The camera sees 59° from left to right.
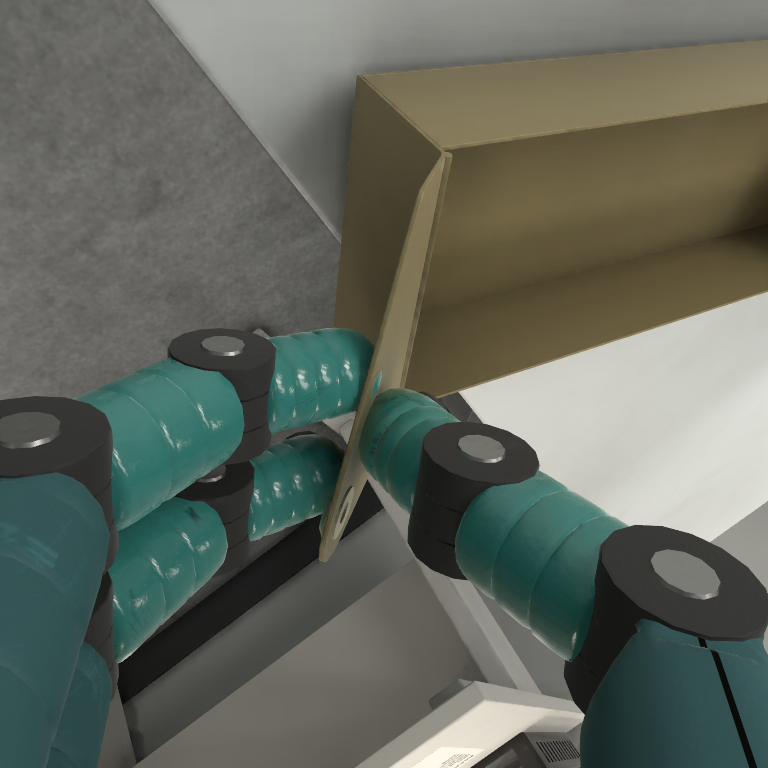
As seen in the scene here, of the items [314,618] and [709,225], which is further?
[314,618]

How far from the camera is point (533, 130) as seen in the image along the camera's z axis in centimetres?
12.4

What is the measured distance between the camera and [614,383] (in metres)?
0.295

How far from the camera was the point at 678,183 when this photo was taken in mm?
207

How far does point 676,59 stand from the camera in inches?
6.36

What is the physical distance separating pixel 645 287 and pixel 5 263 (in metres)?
0.930

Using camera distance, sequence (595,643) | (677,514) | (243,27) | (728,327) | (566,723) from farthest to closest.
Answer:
(566,723)
(677,514)
(728,327)
(243,27)
(595,643)

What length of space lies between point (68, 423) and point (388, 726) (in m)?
1.384

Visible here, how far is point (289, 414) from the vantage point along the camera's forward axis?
0.107 m

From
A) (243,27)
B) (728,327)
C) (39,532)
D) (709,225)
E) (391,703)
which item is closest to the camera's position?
(39,532)

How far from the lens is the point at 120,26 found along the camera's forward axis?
0.787 meters

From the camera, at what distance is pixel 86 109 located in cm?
83.1

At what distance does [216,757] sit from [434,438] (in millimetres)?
1561

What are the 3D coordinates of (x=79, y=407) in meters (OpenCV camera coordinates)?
(-0.036, 0.003, 0.081)

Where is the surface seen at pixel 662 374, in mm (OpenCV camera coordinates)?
(128, -4, 312)

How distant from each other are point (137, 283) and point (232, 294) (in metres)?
0.158

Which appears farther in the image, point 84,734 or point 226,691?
point 226,691

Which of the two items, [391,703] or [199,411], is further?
[391,703]

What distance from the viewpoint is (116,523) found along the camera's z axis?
0.269 feet

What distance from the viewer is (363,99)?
13.2 centimetres

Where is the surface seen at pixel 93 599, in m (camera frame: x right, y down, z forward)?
(-0.029, 0.021, 0.067)

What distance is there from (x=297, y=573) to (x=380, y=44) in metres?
1.692
